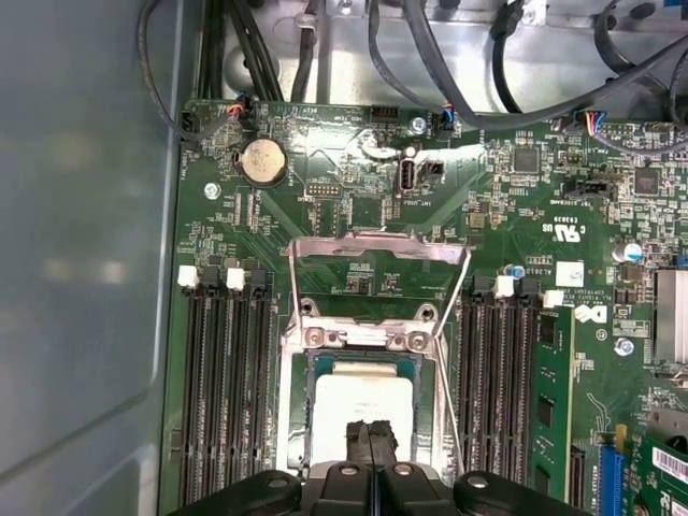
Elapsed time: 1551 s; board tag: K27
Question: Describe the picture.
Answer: A black gripper reaches over a green computer motherboard with an open processor socket, memory slots on both sides and cables along the top.

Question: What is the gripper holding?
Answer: The gripper doesn't appear to be holding anything.

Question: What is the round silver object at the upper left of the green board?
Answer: A coin cell battery

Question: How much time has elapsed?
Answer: The elapsed time is 1551 s.

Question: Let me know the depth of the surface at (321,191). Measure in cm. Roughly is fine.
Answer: 20 cm

